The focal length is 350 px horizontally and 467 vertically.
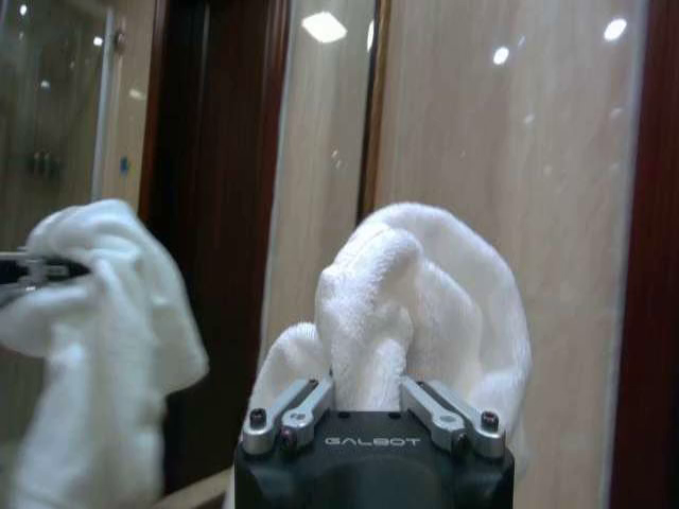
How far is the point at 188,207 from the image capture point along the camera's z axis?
4.301 ft

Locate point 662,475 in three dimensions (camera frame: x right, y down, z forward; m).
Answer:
(0.408, 0.209, 0.440)

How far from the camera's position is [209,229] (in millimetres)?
1223

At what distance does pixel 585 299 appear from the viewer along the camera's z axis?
0.52 metres

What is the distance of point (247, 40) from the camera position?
117.8 centimetres

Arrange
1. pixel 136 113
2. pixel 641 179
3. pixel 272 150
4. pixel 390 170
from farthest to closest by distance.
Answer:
pixel 136 113 > pixel 272 150 > pixel 390 170 > pixel 641 179

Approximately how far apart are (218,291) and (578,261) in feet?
3.32

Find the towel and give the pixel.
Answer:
[425, 308]

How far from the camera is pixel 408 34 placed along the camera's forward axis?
74.6 centimetres

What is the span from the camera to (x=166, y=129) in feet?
4.18

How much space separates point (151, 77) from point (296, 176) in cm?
86.3

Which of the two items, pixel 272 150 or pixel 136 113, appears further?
pixel 136 113

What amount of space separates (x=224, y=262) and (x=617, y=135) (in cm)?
104.8

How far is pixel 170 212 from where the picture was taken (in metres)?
1.30

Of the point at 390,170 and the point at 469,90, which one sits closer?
the point at 469,90

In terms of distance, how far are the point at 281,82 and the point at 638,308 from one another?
86.4cm

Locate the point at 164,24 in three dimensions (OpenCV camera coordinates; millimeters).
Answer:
(-683, -667, 1300)

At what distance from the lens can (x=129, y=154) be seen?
1.47m
